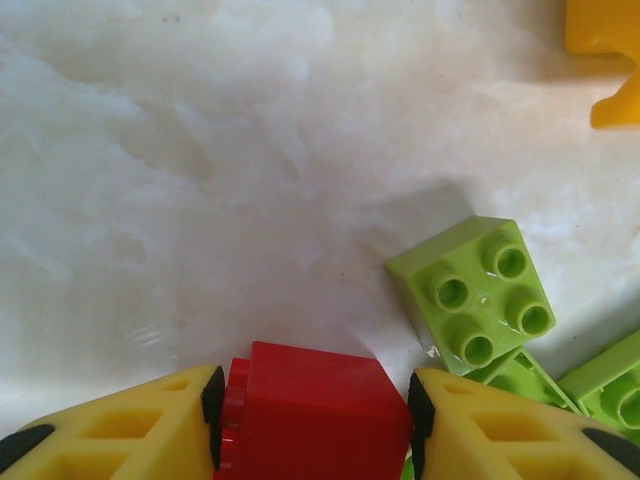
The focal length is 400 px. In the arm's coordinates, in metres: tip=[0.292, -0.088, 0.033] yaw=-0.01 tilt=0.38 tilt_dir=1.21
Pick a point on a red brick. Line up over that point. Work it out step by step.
Red brick: pixel (310, 385)
Going straight down, the gripper lands at: (316, 386)
Error right in the picture ≈ -0.002 m
Error up in the picture ≈ 0.001 m
Picture right, in the arm's axes = (cos(yaw), sin(yaw)) = (cos(-0.01), sin(-0.01)) = (1.000, -0.010)
Picture up, in the arm's axes = (-sin(yaw), cos(yaw)) = (0.010, 1.000)
Move = error right × picture right + error up × picture up = -0.002 × (1.000, -0.010) + 0.001 × (0.010, 1.000) = (-0.002, 0.001) m
New position = tip + move = (0.292, -0.088) + (-0.002, 0.001) = (0.290, -0.087) m
Distance to move = √((-0.002)² + 0.001²) = 0.002 m
Lined up to begin with (within 0.02 m)? 0.002 < 0.02, so yes
